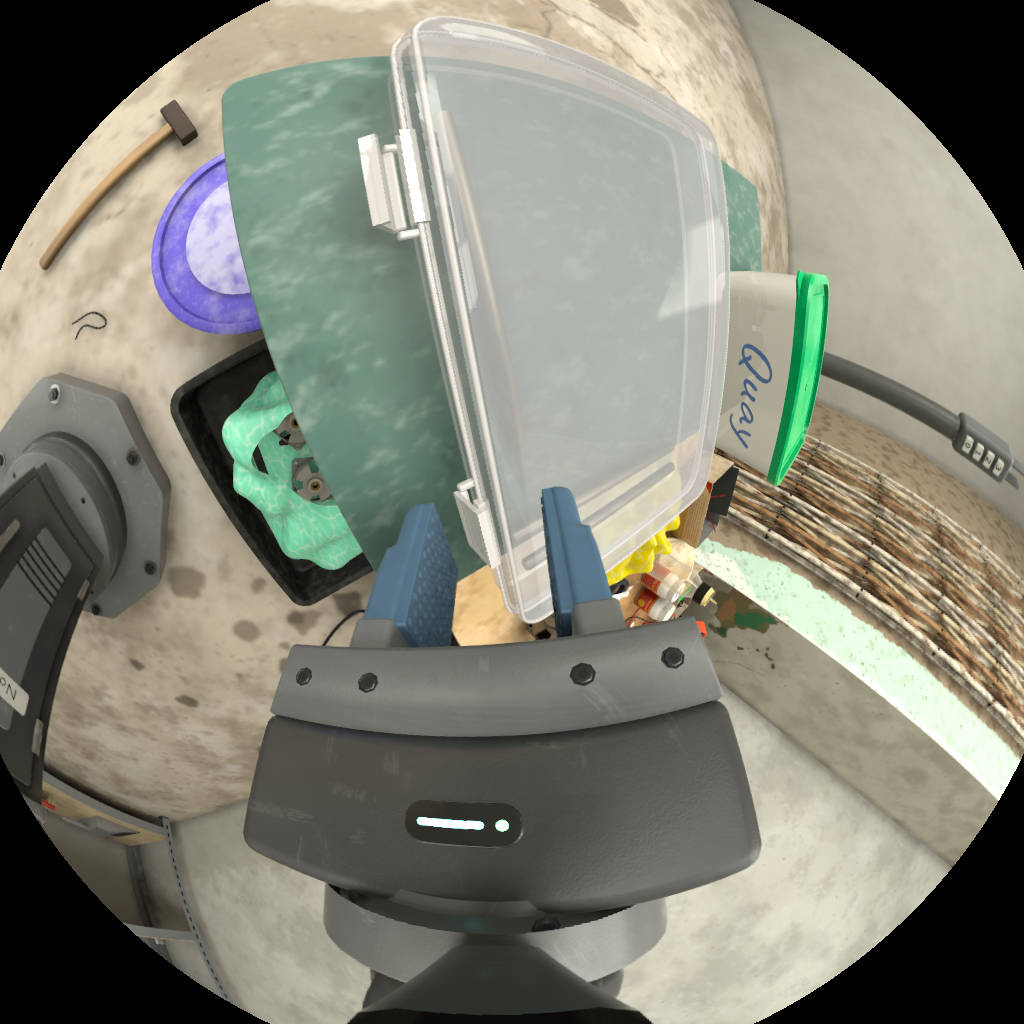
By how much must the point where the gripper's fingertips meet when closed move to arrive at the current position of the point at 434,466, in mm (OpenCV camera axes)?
(-27, -28, 12)

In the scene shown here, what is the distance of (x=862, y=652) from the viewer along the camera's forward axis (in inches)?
17.71

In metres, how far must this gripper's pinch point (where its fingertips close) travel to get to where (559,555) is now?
0.044

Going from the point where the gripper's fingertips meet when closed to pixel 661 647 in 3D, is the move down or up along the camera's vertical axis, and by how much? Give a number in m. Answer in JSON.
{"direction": "down", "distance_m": 0.018}

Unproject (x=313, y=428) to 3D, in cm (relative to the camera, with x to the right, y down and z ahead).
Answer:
(-7.1, -3.0, 10.6)

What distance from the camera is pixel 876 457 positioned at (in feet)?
3.150

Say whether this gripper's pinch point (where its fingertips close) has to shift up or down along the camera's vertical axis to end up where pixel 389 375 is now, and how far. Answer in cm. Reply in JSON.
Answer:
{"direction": "up", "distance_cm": 5.9}

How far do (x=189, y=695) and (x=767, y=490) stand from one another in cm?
171.1

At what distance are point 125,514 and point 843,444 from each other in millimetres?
2328

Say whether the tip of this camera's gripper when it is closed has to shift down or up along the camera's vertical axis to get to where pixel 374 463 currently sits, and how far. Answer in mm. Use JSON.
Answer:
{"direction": "up", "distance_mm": 28}

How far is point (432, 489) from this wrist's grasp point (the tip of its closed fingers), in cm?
3.8

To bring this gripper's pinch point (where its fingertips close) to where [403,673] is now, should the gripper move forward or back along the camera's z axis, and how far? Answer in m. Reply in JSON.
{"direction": "back", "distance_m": 0.069}

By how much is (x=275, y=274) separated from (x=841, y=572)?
1.106 metres

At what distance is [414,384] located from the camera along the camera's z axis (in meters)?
0.121

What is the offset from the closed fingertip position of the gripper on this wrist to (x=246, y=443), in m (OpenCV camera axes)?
(-0.264, -0.078, 0.138)

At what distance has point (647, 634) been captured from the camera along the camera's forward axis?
0.061 metres

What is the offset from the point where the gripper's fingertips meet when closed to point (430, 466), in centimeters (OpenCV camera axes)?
(-2.8, -2.8, 1.1)

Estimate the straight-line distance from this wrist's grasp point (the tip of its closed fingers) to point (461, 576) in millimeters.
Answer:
63

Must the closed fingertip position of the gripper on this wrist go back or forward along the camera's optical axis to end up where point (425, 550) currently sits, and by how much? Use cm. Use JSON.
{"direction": "back", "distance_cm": 2.8}

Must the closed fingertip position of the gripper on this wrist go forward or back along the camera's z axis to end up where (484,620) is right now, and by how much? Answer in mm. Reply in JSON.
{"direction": "forward", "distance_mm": 220}
